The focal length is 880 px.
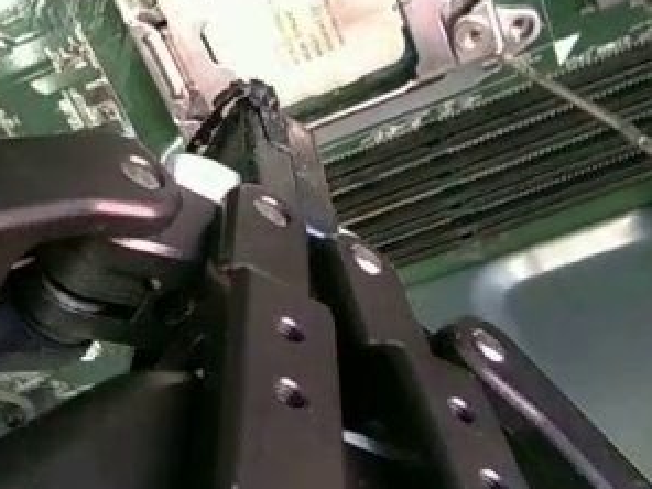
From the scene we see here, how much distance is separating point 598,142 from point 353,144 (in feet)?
0.211

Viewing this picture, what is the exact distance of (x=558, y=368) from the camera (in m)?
0.223

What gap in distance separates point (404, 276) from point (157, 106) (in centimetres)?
8.7

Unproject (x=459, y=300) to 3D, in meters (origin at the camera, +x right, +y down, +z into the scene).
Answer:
(0.036, 0.015, 0.253)

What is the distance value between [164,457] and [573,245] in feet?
0.643

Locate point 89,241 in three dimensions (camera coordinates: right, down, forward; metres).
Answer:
(-0.029, 0.000, 0.105)

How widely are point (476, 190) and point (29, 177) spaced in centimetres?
16.4

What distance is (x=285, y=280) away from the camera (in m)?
0.108

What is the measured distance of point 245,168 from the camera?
0.143 metres

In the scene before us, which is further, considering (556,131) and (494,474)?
(556,131)

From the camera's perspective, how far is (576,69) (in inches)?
9.10

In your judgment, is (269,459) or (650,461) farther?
(650,461)

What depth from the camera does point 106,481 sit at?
0.074m

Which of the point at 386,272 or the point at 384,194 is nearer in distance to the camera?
the point at 386,272

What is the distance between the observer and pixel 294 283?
4.31 inches

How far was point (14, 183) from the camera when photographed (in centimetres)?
9.6

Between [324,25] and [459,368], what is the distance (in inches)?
4.82

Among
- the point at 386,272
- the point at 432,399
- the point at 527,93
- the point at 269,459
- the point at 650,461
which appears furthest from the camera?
the point at 527,93

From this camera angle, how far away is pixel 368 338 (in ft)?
0.363

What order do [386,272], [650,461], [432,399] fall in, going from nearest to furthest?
[432,399], [386,272], [650,461]

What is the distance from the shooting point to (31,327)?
10.8 cm

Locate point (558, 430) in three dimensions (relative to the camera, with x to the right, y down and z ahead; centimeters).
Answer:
(2.8, 2.3, 11.5)
